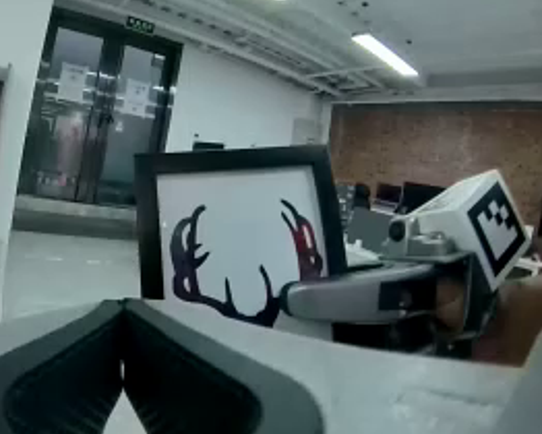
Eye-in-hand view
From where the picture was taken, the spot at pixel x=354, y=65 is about 4.45 m away.
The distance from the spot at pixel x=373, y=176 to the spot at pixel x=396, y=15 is 2.67 m.
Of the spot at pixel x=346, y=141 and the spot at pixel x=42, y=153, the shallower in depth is the spot at pixel x=42, y=153.
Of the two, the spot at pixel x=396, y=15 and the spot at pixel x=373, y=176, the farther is the spot at pixel x=373, y=176.
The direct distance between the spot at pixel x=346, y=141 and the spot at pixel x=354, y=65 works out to 1.44 m.
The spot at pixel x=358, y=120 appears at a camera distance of 5.42 m.
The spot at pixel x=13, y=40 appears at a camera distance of 0.66 m.
